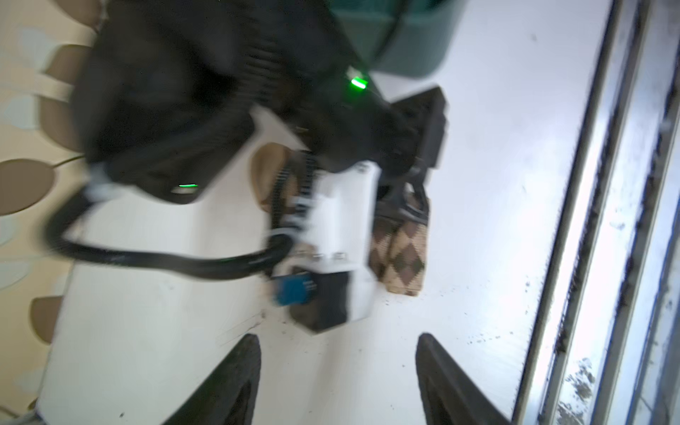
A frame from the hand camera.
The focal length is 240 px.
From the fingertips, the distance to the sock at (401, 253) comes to 0.133 m.
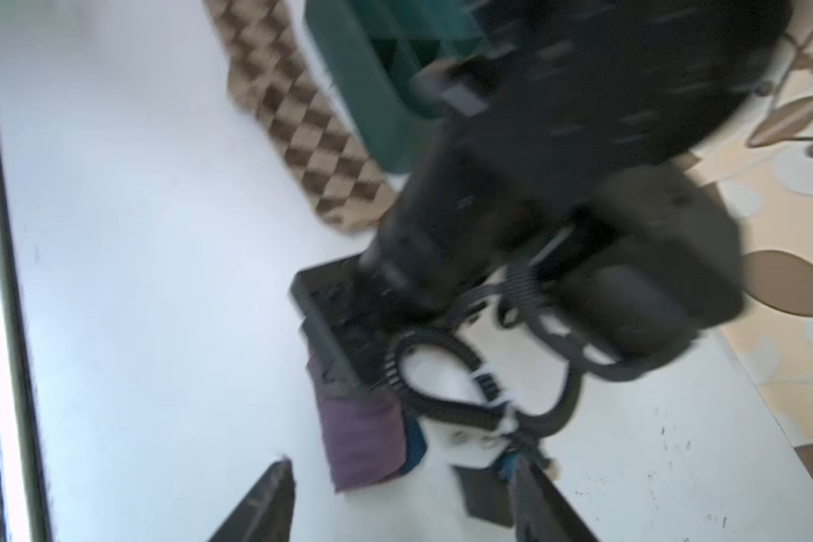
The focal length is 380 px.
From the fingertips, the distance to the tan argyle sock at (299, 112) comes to 0.364 m.
